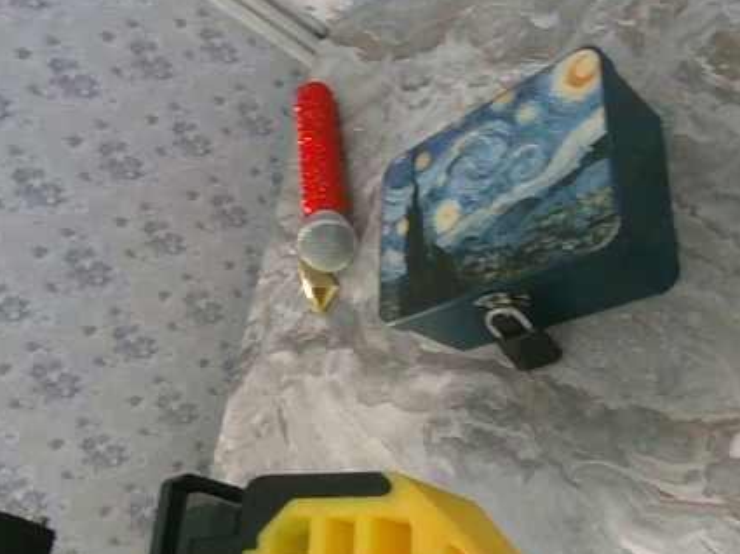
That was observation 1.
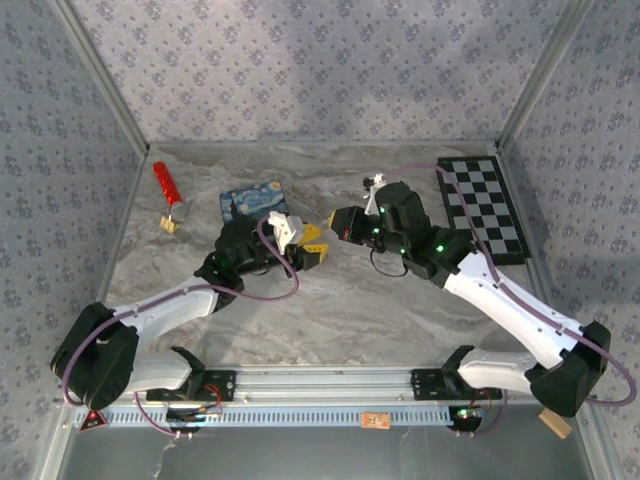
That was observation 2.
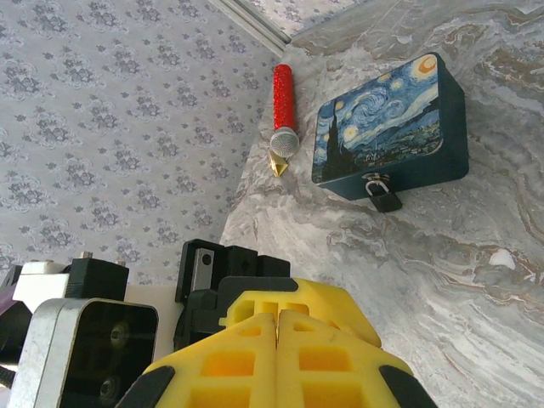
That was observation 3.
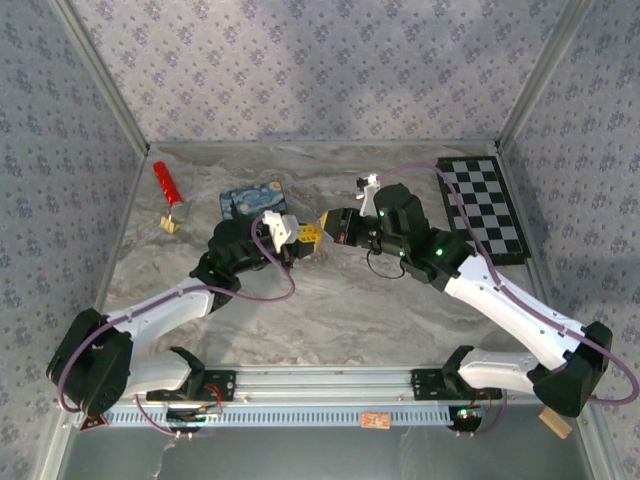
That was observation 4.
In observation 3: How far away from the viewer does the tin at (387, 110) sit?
15.1 inches
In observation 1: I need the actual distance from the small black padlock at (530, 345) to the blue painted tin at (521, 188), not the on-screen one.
3.8 inches
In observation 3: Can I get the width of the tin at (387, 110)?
7.6 inches
